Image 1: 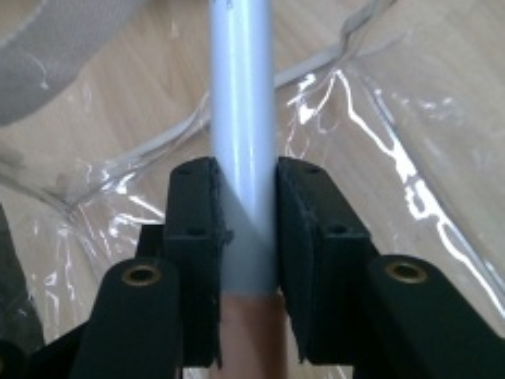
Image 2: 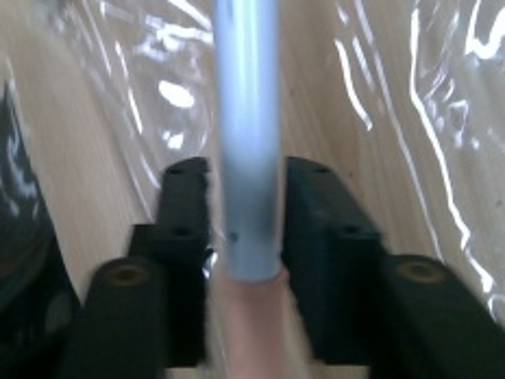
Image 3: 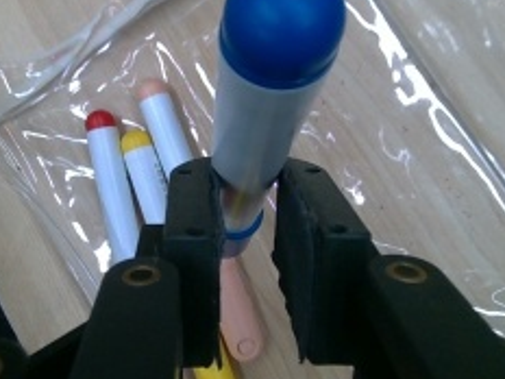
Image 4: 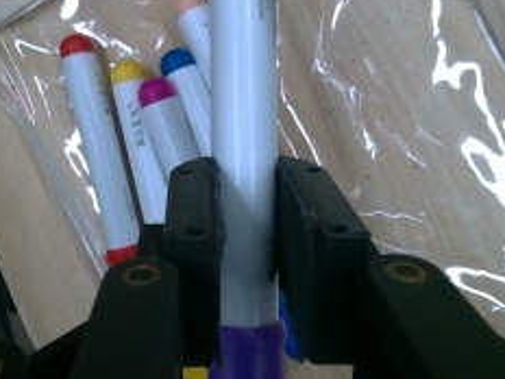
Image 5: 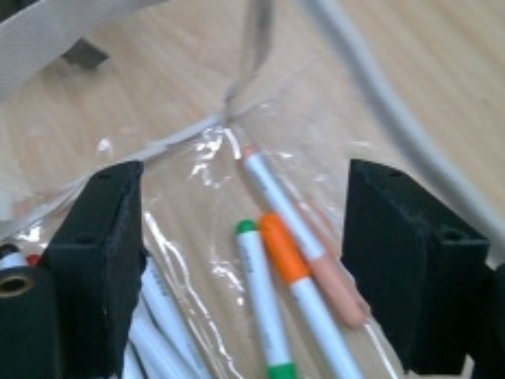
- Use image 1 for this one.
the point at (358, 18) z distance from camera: 30.3 cm
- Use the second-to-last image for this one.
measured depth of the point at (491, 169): 20.6 cm
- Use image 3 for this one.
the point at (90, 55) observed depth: 22.5 cm
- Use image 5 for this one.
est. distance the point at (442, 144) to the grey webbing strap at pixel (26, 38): 29.6 cm
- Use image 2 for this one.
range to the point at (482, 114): 17.2 cm
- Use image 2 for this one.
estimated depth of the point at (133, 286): 7.0 cm
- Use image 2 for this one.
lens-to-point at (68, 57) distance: 17.9 cm
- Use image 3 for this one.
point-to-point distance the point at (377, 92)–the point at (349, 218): 15.8 cm
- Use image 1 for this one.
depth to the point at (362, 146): 28.6 cm
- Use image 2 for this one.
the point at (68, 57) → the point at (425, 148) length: 13.9 cm
